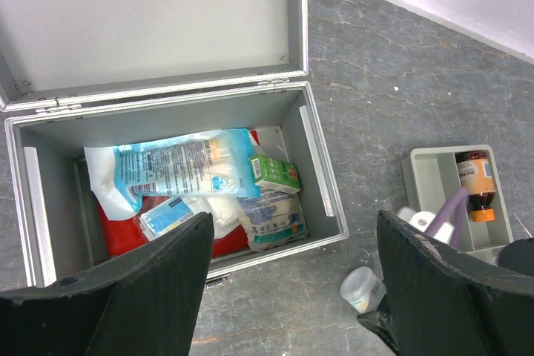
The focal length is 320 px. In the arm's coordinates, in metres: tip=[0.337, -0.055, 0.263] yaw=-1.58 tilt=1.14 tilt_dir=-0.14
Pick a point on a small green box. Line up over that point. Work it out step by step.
Small green box: at (276, 177)
Spot straight below the gripper: (242, 241)
Error right in the picture ≈ 0.031 m
Error up in the picture ≈ 0.068 m
Picture right, in the arm's axes = (cos(yaw), sin(yaw)) = (cos(-1.58), sin(-1.58)) = (-0.009, -1.000)
Picture up, in the arm's axes = (-sin(yaw), cos(yaw)) = (1.000, -0.009)
Move = error right * picture right + error up * picture up = 0.031 * (-0.009, -1.000) + 0.068 * (1.000, -0.009) = (0.068, -0.032) m
Goal = tip + move = (0.337, -0.055) + (0.068, -0.032) = (0.405, -0.087) m
Length of the move = sqrt(0.068^2 + (-0.032)^2) = 0.075 m
Already lined up (within 0.02 m)? 0.075 >= 0.02, so no
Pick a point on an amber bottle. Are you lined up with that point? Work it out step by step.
Amber bottle: at (472, 162)
Spot straight below the gripper: (242, 241)
Error right in the picture ≈ 0.315 m
Error up in the picture ≈ 0.110 m
Picture right, in the arm's axes = (cos(yaw), sin(yaw)) = (cos(-1.58), sin(-1.58)) = (-0.009, -1.000)
Picture up, in the arm's axes = (-sin(yaw), cos(yaw)) = (1.000, -0.009)
Move = error right * picture right + error up * picture up = 0.315 * (-0.009, -1.000) + 0.110 * (1.000, -0.009) = (0.107, -0.316) m
Goal = tip + move = (0.337, -0.055) + (0.107, -0.316) = (0.444, -0.371) m
Length of the move = sqrt(0.107^2 + (-0.316)^2) = 0.334 m
Lined up (within 0.02 m)? 0.334 >= 0.02, so no
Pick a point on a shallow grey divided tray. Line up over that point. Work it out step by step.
Shallow grey divided tray: at (429, 167)
Spot straight below the gripper: (242, 241)
Error right in the picture ≈ 0.274 m
Error up in the picture ≈ 0.111 m
Picture right, in the arm's axes = (cos(yaw), sin(yaw)) = (cos(-1.58), sin(-1.58)) = (-0.009, -1.000)
Picture up, in the arm's axes = (-sin(yaw), cos(yaw)) = (1.000, -0.009)
Move = error right * picture right + error up * picture up = 0.274 * (-0.009, -1.000) + 0.111 * (1.000, -0.009) = (0.109, -0.275) m
Goal = tip + move = (0.337, -0.055) + (0.109, -0.275) = (0.446, -0.330) m
Length of the move = sqrt(0.109^2 + (-0.275)^2) = 0.296 m
Already lined up (within 0.02 m)? 0.296 >= 0.02, so no
